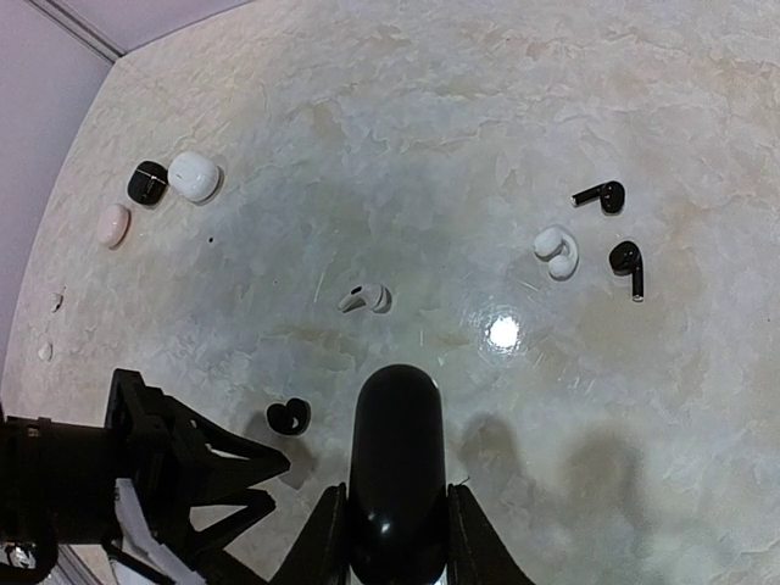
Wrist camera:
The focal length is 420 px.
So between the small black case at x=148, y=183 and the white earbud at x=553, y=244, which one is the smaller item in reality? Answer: the white earbud
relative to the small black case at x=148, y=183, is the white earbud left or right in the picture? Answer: right
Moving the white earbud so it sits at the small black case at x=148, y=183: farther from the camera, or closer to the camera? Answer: farther
